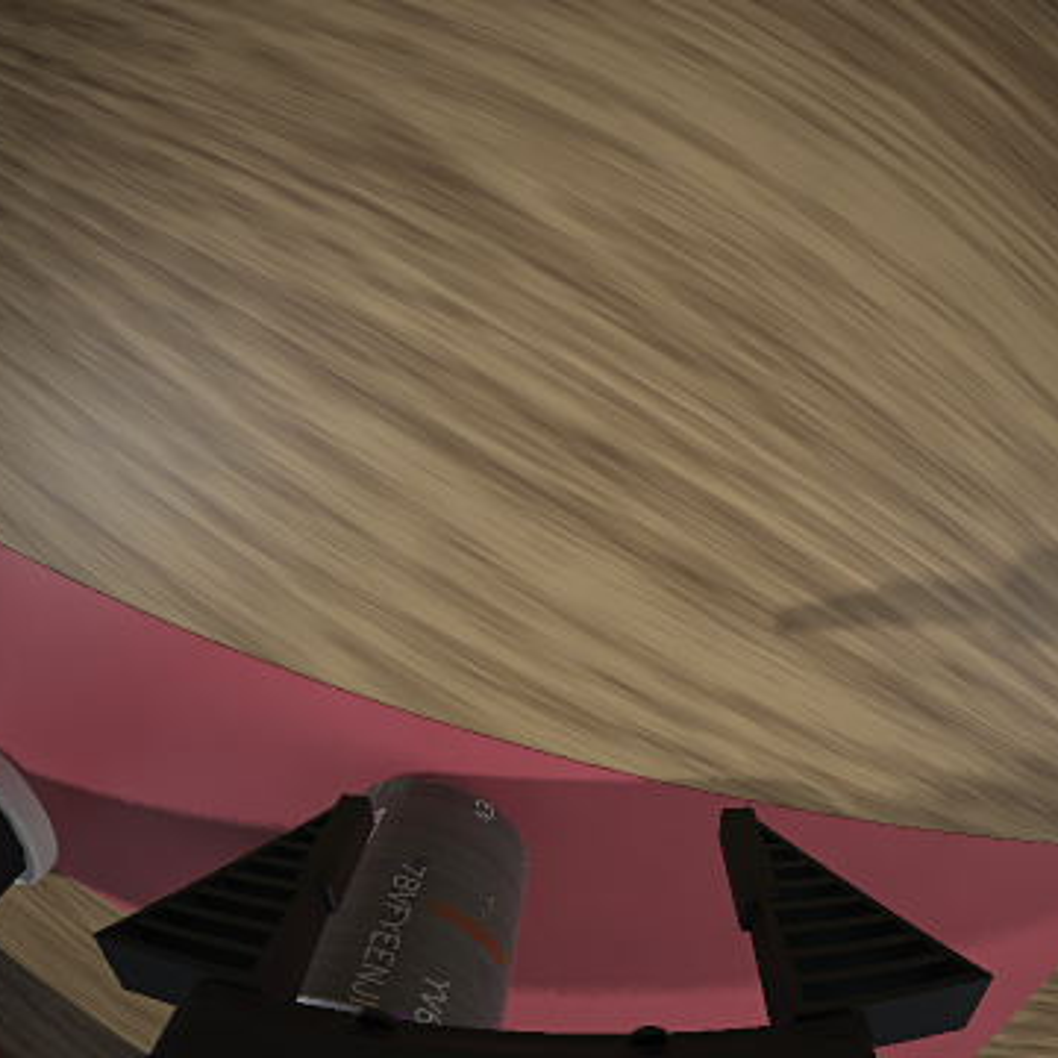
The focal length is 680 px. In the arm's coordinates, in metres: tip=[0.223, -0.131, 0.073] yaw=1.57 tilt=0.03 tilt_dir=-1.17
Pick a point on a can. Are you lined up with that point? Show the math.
Can: pixel (427, 912)
Spot straight below the gripper: (573, 637)
Error right in the picture ≈ -0.038 m
Error up in the picture ≈ -0.060 m
Picture right, in the arm's axes = (cos(yaw), sin(yaw)) = (cos(1.57), sin(1.57)) = (0.001, 1.000)
Picture up, in the arm's axes = (-sin(yaw), cos(yaw)) = (-1.000, 0.001)
Move = error right × picture right + error up × picture up = -0.038 × (0.001, 1.000) + (-0.060) × (-1.000, 0.001) = (0.060, -0.038) m
New position = tip + move = (0.223, -0.131) + (0.060, -0.038) = (0.283, -0.169) m
Distance to move = √(0.060² + (-0.038)²) = 0.071 m
Lined up (within 0.02 m)? 0.071 ≥ 0.02, so no
